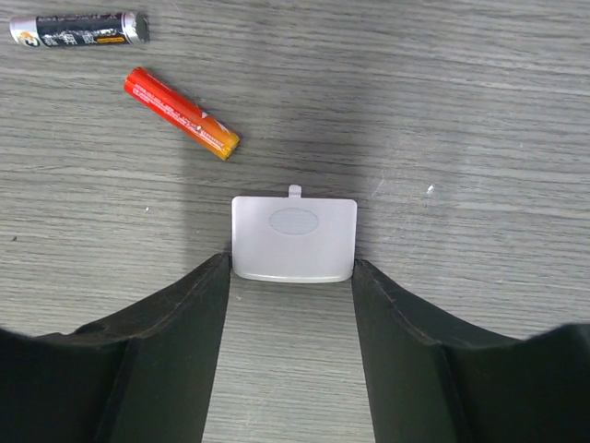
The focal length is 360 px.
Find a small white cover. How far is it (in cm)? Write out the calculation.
Location: (294, 238)
Edge pixels: (231, 233), (355, 233)
Span in the image = 355 - 231 = 124 px
Physical span: about 4.8 cm
Distance from the camera = focal length * physical span / span in the image = 360 * 4.8 / 124 = 13.9 cm
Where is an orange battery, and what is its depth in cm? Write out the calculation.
Location: (182, 113)
Edge pixels: (128, 75), (234, 149)
Span in the image = sqrt((234 - 128)^2 + (149 - 75)^2) = 129 px
Physical span: about 4.3 cm
Distance from the camera = focal length * physical span / span in the image = 360 * 4.3 / 129 = 12.0 cm
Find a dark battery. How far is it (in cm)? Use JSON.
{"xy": [79, 29], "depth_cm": 11.7}
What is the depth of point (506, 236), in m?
0.145
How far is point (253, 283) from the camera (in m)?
0.154
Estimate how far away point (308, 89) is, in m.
0.129
